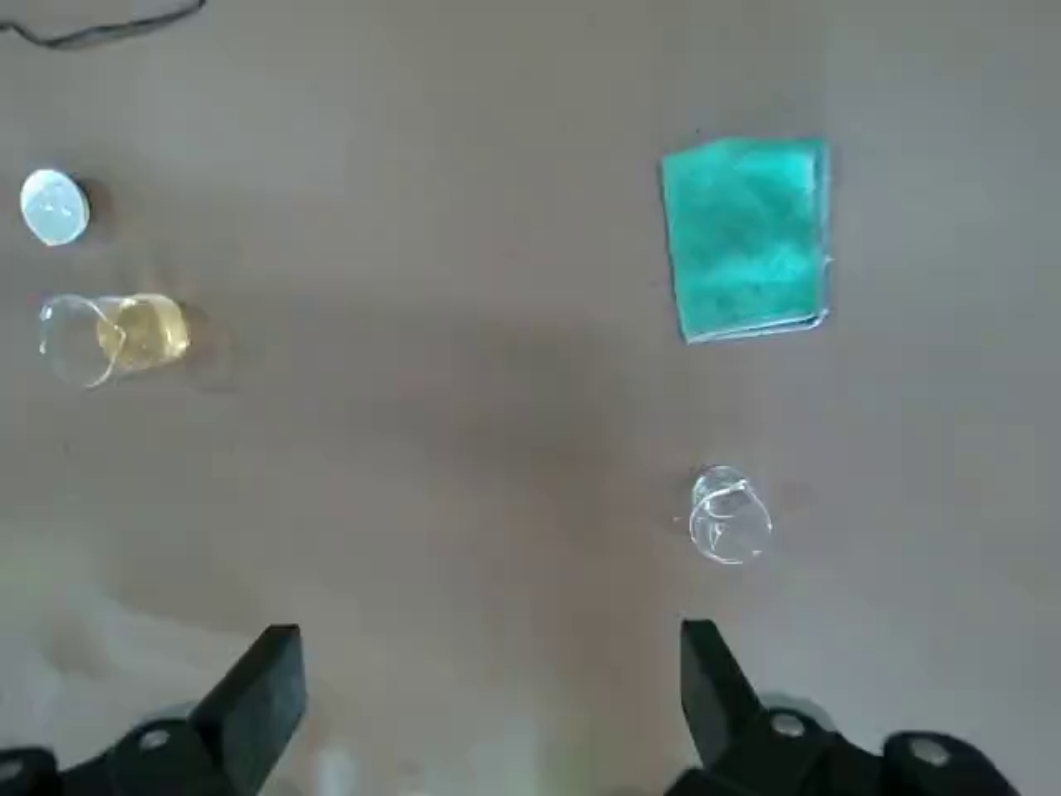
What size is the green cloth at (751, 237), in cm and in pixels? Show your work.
Actual size ≈ 14.8 cm
Endpoints: (740, 138), (763, 334)
Size in the image = √((763 − 740)² + (334 − 138)²) = 197 px
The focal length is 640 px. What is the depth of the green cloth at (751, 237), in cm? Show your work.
Distance = focal length × actual size ÷ size in the image = 640 × 14.8 ÷ 197 = 48.1 cm
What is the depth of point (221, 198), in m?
0.59
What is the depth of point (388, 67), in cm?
53.0
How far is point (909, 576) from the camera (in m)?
0.53
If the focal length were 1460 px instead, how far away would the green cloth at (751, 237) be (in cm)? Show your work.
Distance = focal length × actual size ÷ size in the image = 1460 × 14.8 ÷ 197 = 109.7 cm
